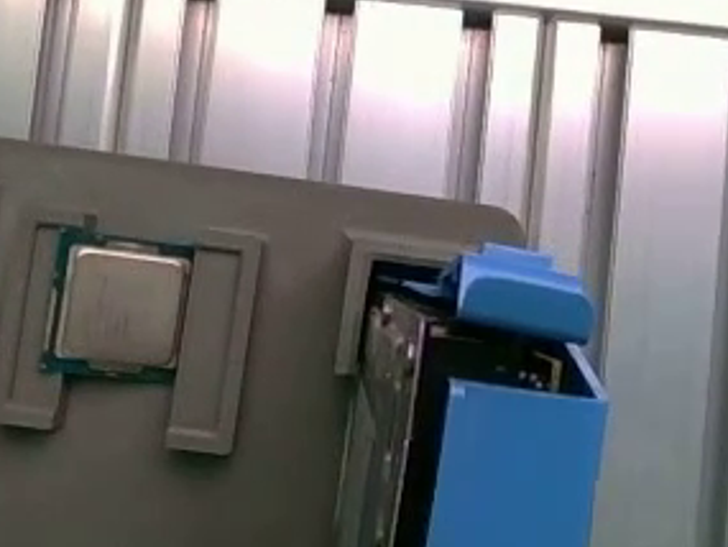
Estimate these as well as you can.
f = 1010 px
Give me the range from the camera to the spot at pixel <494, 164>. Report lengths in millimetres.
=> 285
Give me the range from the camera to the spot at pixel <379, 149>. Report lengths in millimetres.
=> 285
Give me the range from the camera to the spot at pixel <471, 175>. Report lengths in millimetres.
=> 287
